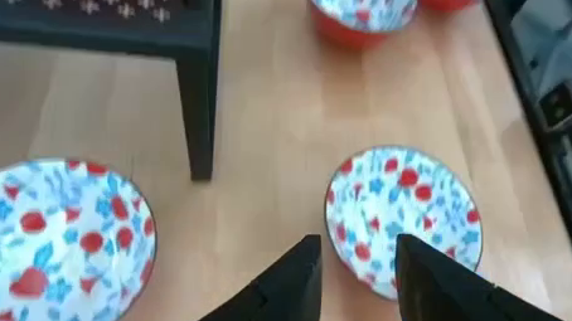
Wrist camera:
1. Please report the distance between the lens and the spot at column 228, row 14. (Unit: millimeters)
439 mm
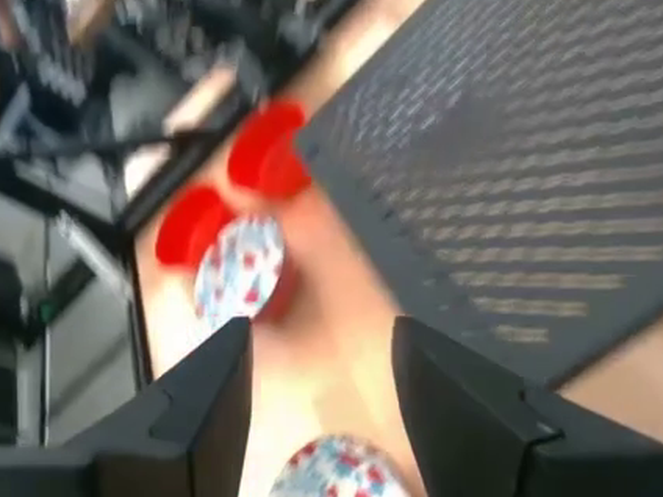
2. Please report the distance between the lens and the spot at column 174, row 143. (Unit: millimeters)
737 mm
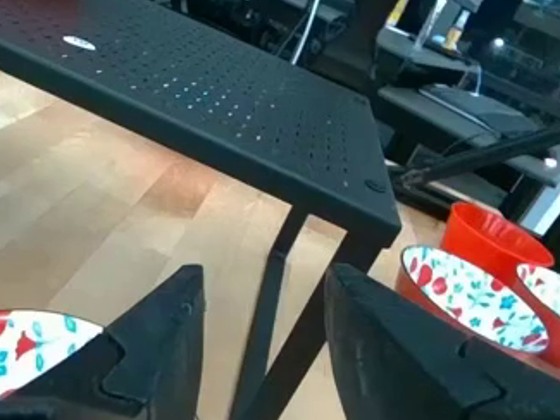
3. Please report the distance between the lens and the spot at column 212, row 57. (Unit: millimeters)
336 mm
